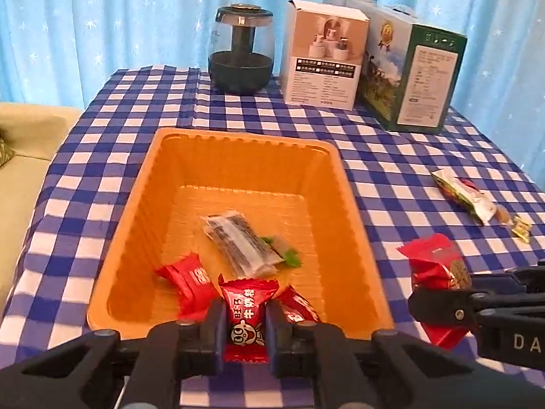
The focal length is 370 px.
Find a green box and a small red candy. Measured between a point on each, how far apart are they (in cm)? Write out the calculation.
Green box: pixel (413, 60), depth ≈ 53.0 cm
Small red candy: pixel (245, 297), depth ≈ 14.8 cm
Offset in the image plane ≈ 39.9 cm
Depth offset = 53.0 − 14.8 = 38.2 cm
Total distance = √(offset in the image plane² + depth offset²) = √(39.9² + 38.2²) = 55.2 cm
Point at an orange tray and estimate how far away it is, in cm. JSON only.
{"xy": [292, 190], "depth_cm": 44.9}
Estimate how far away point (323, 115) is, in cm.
62.7
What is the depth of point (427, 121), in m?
0.61
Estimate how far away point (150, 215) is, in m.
0.34
